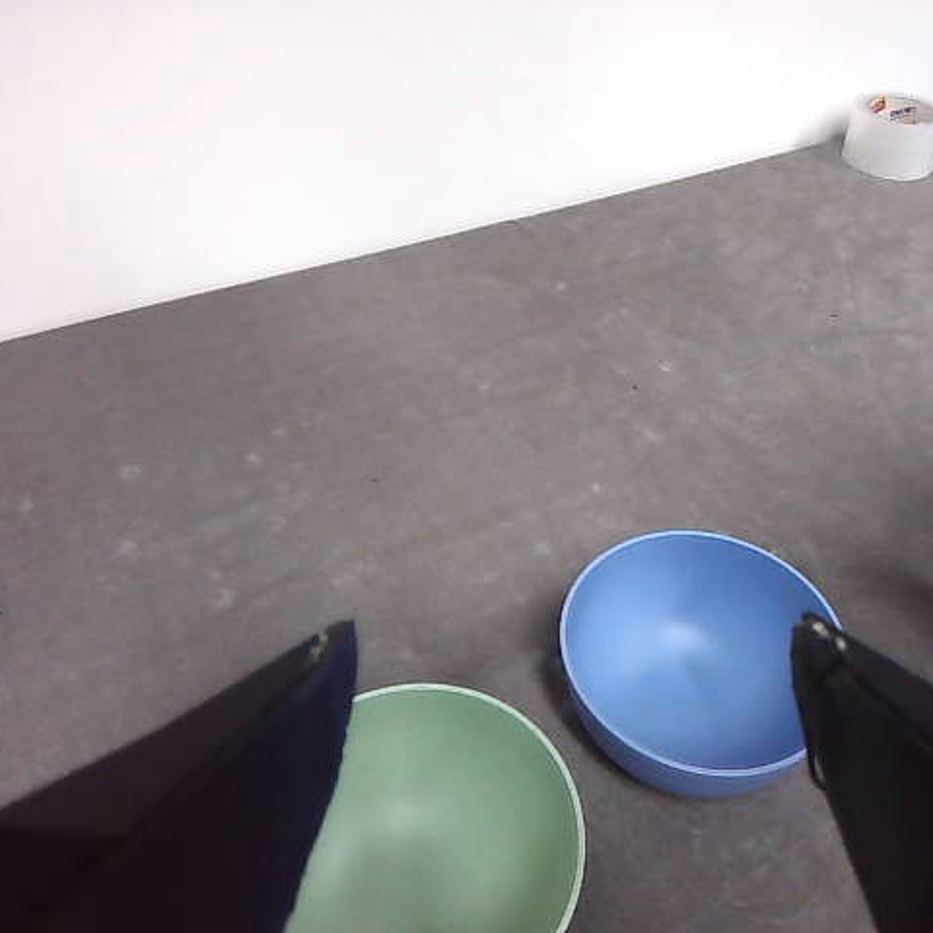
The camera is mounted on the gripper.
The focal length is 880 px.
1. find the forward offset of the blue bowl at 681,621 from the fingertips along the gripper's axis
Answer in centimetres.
35 centimetres
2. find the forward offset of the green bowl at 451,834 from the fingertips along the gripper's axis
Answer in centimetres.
23 centimetres
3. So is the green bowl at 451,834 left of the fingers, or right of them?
Left
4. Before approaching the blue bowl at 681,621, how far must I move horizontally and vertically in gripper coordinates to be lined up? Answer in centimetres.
6 centimetres to the right and 20 centimetres down
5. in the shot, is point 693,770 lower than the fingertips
Yes
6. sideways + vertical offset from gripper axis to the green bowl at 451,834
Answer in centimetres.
6 centimetres to the left and 25 centimetres down
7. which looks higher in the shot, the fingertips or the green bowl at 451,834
The fingertips
